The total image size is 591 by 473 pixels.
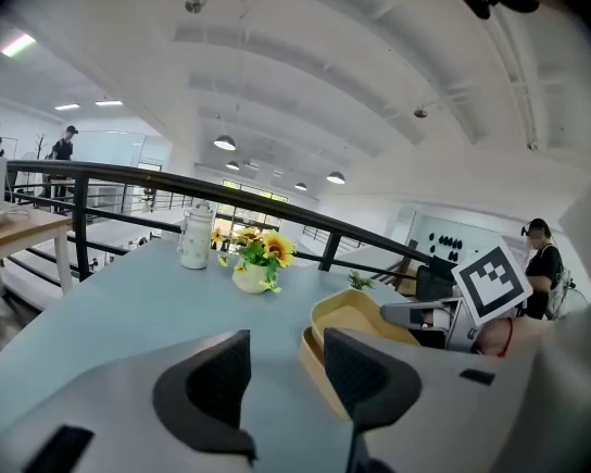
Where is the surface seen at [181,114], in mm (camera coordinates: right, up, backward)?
(-2797, 3146, -3156)

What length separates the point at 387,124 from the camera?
311.0 cm

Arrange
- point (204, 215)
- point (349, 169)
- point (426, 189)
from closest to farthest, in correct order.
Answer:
point (204, 215) < point (426, 189) < point (349, 169)

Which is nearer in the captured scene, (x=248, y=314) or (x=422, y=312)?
(x=422, y=312)

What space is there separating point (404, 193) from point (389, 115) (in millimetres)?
1777

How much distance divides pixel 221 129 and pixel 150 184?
5093mm

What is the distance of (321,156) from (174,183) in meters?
5.10

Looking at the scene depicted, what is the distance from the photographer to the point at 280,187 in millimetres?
6409

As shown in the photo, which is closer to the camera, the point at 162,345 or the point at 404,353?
the point at 404,353

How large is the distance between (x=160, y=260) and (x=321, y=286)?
0.55 metres

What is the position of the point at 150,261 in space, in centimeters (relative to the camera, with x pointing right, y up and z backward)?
(-41.3, -6.4, -37.2)

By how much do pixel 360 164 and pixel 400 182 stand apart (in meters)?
1.64

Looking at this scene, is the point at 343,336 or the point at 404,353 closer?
the point at 404,353

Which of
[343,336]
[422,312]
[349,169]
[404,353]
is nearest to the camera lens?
[404,353]

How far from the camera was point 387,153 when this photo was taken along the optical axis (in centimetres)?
404.7

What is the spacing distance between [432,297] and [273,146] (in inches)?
215.38

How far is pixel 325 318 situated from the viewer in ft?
0.85

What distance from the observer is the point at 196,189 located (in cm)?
63.8

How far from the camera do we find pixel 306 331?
0.25 meters

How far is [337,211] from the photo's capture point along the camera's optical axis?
5903 millimetres

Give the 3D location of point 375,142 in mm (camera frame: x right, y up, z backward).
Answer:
(2059, 2442, -3796)

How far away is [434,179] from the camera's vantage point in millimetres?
2893

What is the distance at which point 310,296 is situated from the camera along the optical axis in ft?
1.60
